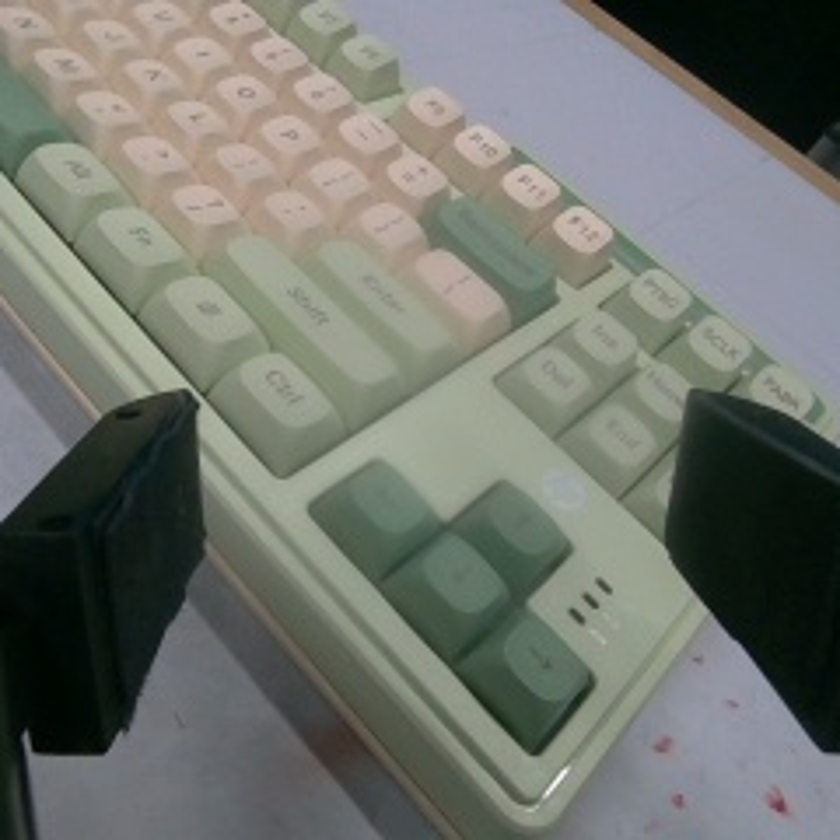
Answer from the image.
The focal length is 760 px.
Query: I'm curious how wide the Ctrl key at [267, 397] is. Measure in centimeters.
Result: 2.1 cm
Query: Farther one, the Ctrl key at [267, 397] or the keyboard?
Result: the keyboard
